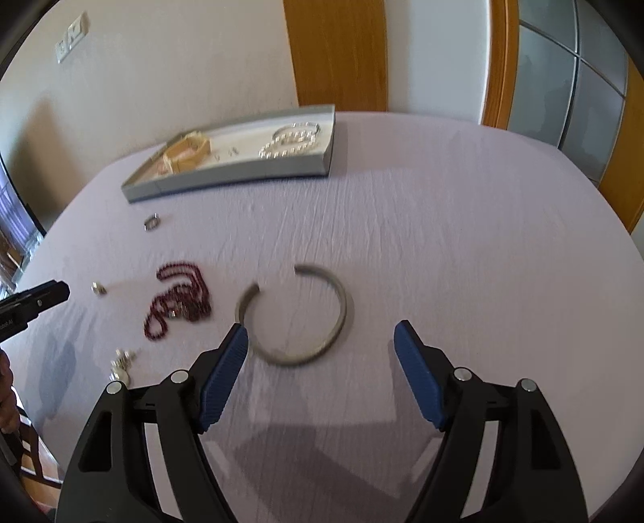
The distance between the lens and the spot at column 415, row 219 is 19.5 cm.
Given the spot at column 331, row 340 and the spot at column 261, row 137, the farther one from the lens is the spot at column 261, row 137.
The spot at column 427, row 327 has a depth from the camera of 13.6 cm.
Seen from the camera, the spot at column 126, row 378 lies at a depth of 12.2 cm.
